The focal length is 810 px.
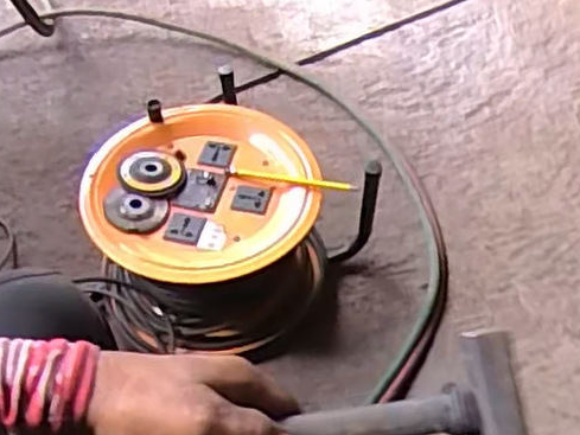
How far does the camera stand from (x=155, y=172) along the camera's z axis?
100.1cm

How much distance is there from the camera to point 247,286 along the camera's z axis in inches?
40.07

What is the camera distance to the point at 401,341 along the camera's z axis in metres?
1.052

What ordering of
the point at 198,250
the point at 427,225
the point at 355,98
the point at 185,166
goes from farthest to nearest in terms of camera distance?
the point at 355,98 > the point at 427,225 > the point at 185,166 > the point at 198,250

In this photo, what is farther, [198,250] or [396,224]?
[396,224]

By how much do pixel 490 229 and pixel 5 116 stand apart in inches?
32.58

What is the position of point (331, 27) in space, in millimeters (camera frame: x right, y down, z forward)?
(75, -354, 1519)

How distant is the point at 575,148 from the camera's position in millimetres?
1282

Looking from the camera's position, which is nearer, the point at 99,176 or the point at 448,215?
the point at 99,176

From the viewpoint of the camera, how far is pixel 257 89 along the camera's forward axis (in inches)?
55.49

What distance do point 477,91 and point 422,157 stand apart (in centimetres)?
17.7

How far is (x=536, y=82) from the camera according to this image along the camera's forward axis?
1.381 m

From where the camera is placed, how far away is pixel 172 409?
0.396 metres

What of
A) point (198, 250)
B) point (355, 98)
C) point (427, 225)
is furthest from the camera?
point (355, 98)

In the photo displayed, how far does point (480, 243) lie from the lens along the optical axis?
3.809 ft

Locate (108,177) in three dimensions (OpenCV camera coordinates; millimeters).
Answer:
(-228, -51, 998)

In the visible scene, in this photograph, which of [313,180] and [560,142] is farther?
[560,142]

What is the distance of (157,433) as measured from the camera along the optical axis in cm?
39.4

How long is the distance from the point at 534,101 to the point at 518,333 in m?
0.454

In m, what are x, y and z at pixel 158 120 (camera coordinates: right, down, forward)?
(-0.176, -0.130, 1.066)

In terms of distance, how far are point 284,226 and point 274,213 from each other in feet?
0.106

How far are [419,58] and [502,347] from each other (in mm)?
1052

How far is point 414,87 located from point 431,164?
0.574 ft
